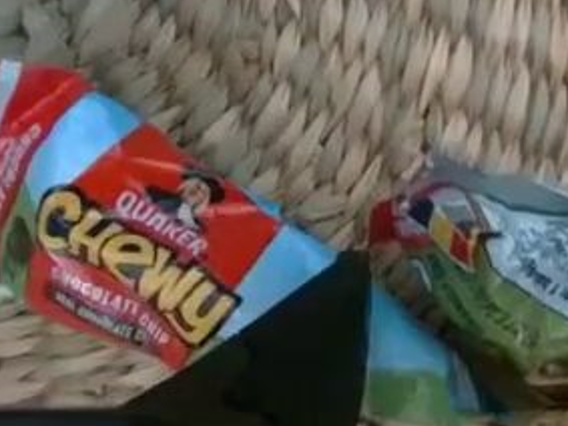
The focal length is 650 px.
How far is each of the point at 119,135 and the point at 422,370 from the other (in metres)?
0.07

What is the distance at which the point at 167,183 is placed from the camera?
0.12 metres

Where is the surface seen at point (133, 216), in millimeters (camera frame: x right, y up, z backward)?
(-25, 0, -121)

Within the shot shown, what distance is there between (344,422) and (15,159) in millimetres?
78

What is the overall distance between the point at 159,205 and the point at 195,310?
0.02 metres

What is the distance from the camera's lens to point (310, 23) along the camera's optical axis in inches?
4.92

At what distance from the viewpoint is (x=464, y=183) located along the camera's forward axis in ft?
0.41

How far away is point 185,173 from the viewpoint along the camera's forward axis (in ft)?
0.40

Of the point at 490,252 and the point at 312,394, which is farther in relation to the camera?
the point at 490,252

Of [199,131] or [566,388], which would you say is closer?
[566,388]

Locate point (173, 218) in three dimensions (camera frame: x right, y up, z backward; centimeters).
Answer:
(-1.8, -0.1, -12.0)

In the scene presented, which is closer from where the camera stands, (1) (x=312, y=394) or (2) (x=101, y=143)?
(1) (x=312, y=394)

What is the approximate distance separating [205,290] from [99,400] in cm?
3.9

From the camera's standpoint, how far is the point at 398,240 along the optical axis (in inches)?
4.99

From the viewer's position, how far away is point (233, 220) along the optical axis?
119mm

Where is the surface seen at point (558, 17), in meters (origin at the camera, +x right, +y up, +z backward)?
(0.055, 0.039, -0.120)

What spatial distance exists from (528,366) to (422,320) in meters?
0.02

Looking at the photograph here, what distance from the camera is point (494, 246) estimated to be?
0.11 meters

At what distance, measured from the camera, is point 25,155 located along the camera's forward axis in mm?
126

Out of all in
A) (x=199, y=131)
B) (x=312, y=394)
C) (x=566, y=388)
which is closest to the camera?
(x=312, y=394)

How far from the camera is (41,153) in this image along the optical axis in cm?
12.5

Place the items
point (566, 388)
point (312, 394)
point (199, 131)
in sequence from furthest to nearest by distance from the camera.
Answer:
point (199, 131) > point (566, 388) > point (312, 394)
